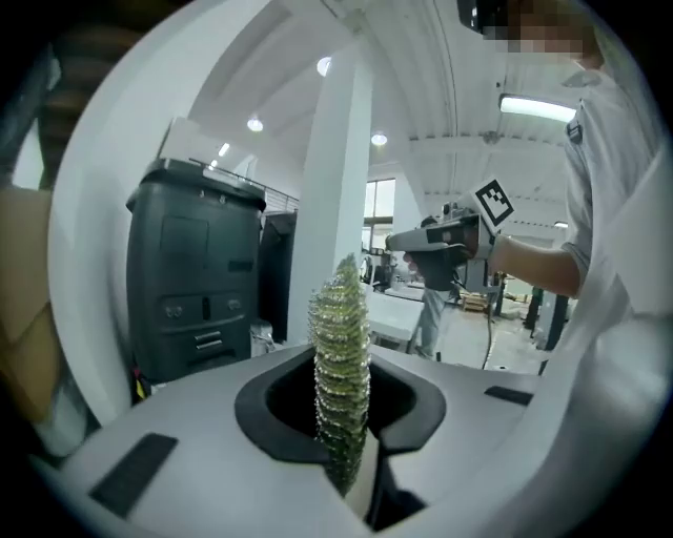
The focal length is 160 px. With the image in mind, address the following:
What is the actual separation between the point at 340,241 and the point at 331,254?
6.6 centimetres

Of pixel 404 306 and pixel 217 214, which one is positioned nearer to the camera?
pixel 217 214

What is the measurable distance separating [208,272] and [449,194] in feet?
15.724

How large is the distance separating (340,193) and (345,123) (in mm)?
375

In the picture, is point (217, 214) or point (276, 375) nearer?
point (276, 375)

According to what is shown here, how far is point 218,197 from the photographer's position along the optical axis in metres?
0.495

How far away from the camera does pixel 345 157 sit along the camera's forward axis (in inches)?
22.96

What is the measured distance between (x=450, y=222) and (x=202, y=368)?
0.876 m

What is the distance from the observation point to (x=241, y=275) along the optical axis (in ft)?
2.030

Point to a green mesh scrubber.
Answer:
[340, 357]

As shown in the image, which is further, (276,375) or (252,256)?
(252,256)

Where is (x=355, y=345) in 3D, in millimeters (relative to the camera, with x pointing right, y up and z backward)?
(10, -39, -73)

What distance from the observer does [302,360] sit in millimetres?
77

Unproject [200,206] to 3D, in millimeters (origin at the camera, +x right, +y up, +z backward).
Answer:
(-479, 213, -445)

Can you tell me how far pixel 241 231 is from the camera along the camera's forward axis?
601 mm

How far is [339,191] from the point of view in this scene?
58.9cm

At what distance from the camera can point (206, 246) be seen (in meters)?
0.483

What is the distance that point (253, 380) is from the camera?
0.057 metres
